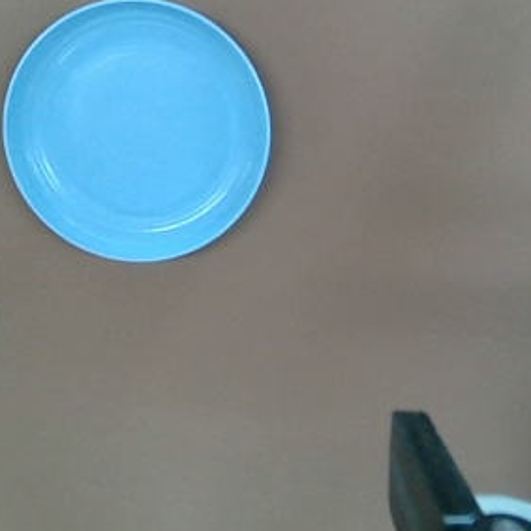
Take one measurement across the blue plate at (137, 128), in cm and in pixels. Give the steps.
True size ≈ 20.5 cm
Edge pixels: (2, 129), (271, 129)
Size in the image = 271 − 2 = 269 px
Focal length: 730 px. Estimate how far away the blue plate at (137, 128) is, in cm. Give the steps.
Depth = focal length × true size ÷ size in the image = 730 × 20.5 ÷ 269 = 55.6 cm
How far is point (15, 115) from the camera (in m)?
0.553
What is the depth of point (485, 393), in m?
0.598
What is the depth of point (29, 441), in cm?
61.7
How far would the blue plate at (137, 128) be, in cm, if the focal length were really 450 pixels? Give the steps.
Depth = focal length × true size ÷ size in the image = 450 × 20.5 ÷ 269 = 34.3 cm
